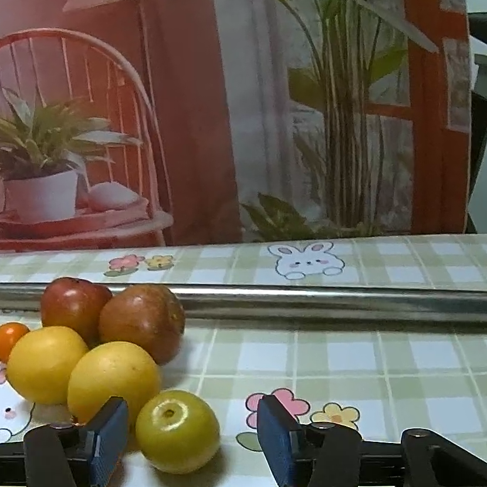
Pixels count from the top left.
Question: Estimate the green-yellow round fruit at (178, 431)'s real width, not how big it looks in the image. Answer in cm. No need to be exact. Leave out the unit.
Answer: 4

